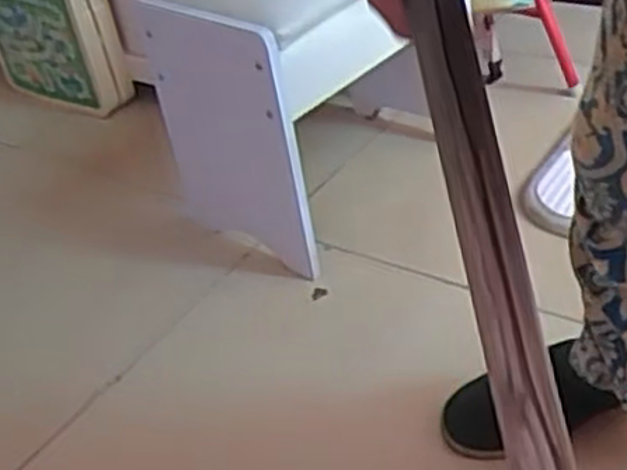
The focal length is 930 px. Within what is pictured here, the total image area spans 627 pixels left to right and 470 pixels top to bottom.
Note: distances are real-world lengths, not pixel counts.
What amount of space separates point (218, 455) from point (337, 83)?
1.521ft

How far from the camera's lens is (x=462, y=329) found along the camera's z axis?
126.0cm

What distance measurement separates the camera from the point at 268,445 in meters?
1.11

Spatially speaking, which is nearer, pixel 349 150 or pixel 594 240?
pixel 594 240

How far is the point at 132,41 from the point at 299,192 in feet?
2.15

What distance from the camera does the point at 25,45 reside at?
166.1 centimetres

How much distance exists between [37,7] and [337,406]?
2.939ft

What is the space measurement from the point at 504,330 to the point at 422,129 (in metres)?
1.16

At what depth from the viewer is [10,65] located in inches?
68.78

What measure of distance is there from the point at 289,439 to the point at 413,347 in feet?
0.70

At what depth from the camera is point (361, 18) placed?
3.677 feet

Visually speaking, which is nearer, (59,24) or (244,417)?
(244,417)

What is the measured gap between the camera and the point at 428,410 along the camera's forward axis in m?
1.17

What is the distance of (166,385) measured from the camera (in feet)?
3.71

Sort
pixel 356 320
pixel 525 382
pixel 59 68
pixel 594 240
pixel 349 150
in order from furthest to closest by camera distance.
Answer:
pixel 59 68 → pixel 349 150 → pixel 356 320 → pixel 594 240 → pixel 525 382

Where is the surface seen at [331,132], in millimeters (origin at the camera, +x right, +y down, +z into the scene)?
(29, -163, 1471)

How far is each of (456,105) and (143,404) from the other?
2.559 feet

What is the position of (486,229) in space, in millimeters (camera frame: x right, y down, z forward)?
(76, -3, 409)

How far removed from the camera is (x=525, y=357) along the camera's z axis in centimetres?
39.9

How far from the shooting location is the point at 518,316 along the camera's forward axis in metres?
0.40

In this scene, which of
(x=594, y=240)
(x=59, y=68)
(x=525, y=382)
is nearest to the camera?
(x=525, y=382)

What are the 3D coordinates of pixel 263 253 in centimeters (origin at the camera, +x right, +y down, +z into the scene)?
(-7.0, 2.5, 129.4)

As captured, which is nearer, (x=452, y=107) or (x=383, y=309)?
(x=452, y=107)
